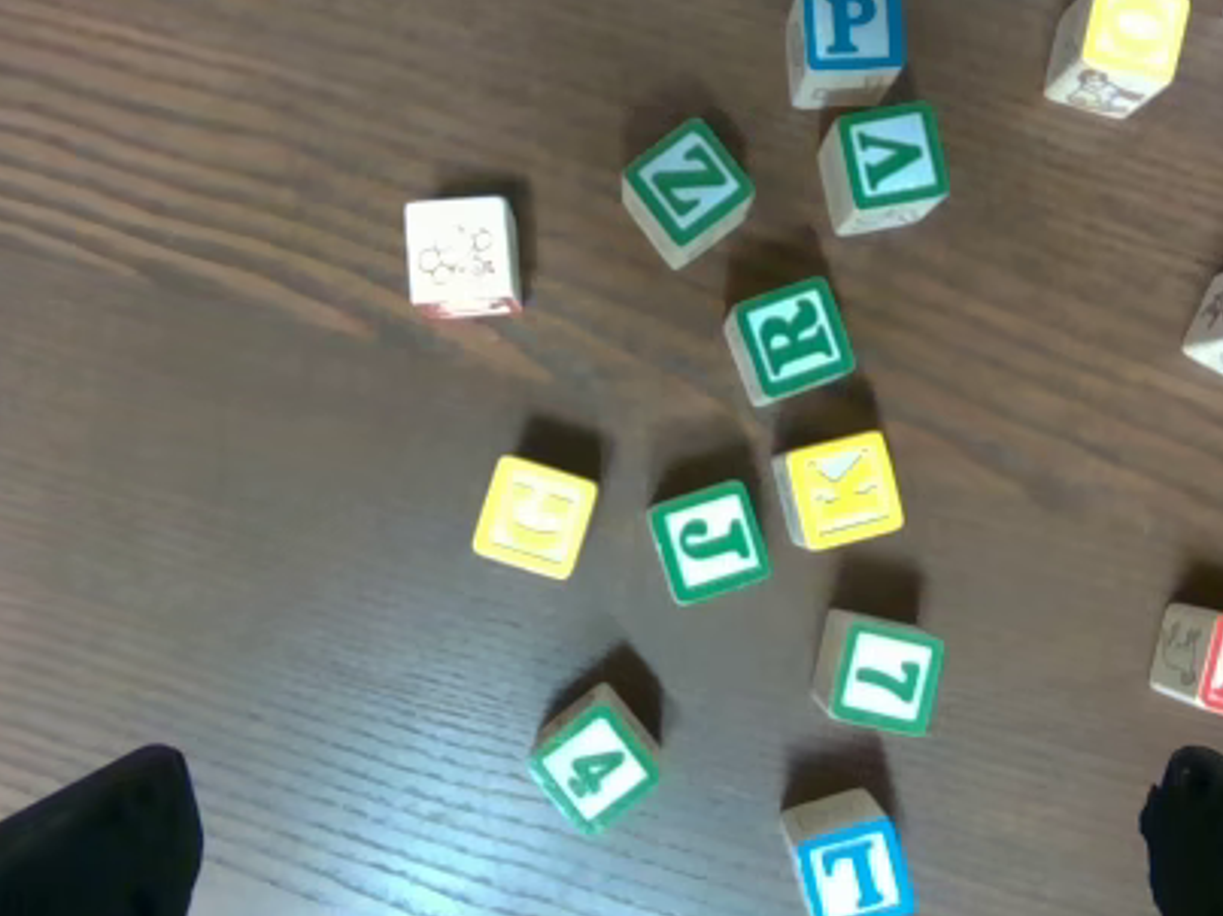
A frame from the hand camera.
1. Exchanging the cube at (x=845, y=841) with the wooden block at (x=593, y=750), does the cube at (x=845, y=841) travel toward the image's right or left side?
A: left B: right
A
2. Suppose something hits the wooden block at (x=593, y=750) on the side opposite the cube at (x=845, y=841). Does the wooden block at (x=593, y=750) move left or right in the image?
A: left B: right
B
